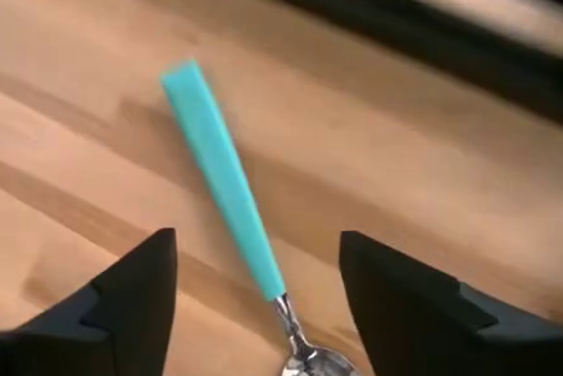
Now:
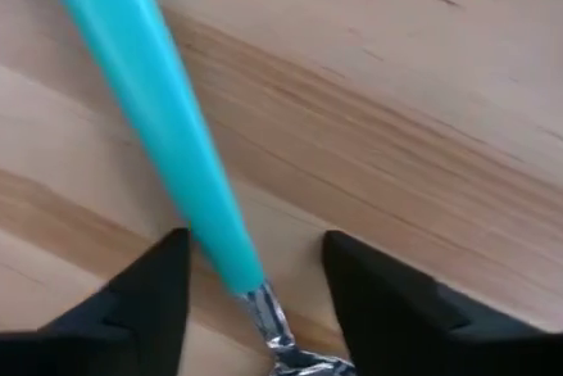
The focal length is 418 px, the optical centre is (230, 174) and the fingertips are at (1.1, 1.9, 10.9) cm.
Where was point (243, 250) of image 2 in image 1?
[271, 268]
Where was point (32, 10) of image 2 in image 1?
[169, 145]
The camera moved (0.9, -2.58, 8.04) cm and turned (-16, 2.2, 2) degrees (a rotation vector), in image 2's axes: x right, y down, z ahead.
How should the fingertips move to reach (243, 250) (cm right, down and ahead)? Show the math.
In image 1: (271, 268)
Lens distortion: small
Without the rotation = (271, 268) rotated by (16, -2.2, -2) degrees = (255, 148)
Shift in y = 148 − 250 = -102 px
Pixels from centre = 148 − 174 = -26 px
Depth = (focal length × move down − pixels from centre × move ahead) / shift = (418 × (-2.58) − (-26) × 8.04) / (-102) = (-1078.44 − (-209.04)) / (-102) = -869.4 / (-102) = 8.5 cm
Right of the camera = (x − centre x) × depth / focal length = (243 − 230) × 8.5 / 418 = 0.3 cm
Down from the camera = (y − centre y) × depth / focal length = (250 − 174) × 8.5 / 418 = 1.5 cm
From the fingertips = (right, down, depth) − fingertips = (0.3, 1.5, 8.5) − (1.1, 1.9, 10.9) = (-0.8, -0.4, -2.4) cm
Would the fingertips close on that exact spot? maybe
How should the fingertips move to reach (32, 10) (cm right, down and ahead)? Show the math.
In image 1: (169, 145)
Lens distortion: small
Without the rotation = (169, 145) rotated by (16, -2.2, -2) degrees = (145, 24)
Shift in x = 145 − 32 = 113 px
Pixels from centre = 145 − 230 = -85 px
Depth = (focal length × move right − pixels from centre × move ahead) / shift = (418 × 0.9 − (-85) × 8.04) / 113 = (376.2 − (-683.4)) / 113 = 1059.6 / 113 = 9.4 cm
Right of the camera = (x − centre x) × depth / focal length = (32 − 230) × 9.4 / 418 = -4.5 cm
Down from the camera = (y − centre y) × depth / focal length = (10 − 174) × 9.4 / 418 = -3.7 cm
From the fingertips = (right, down, depth) − fingertips = (-4.5, -3.7, 9.4) − (1.1, 1.9, 10.9) = (-5.6, -5.6, -1.5) cm
Would the fingertips close on that exact spot? no
